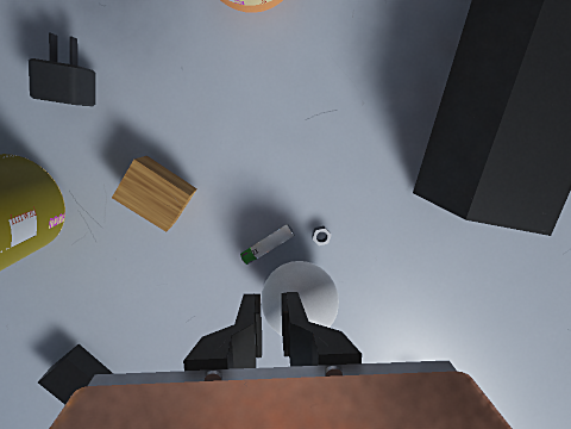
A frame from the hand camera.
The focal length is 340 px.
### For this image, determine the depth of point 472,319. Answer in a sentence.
Measured from the camera, point 472,319 is 29 centimetres away.

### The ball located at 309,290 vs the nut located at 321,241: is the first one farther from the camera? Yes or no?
no

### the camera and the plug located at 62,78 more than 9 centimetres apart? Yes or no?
yes

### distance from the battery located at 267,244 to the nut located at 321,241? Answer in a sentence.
As the crow flies, the battery located at 267,244 to the nut located at 321,241 is 4 centimetres.

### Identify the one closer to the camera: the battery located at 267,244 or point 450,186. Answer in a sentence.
When the battery located at 267,244 and point 450,186 are compared by distance to the camera, the closer is point 450,186.

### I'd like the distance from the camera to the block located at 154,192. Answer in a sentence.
The distance from the camera to the block located at 154,192 is 23 centimetres.

